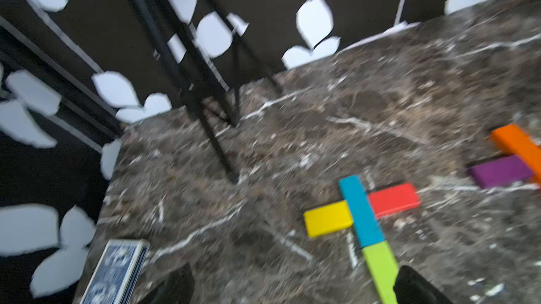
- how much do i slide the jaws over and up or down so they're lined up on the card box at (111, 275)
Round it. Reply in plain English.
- About 26 centimeters to the left and 19 centimeters down.
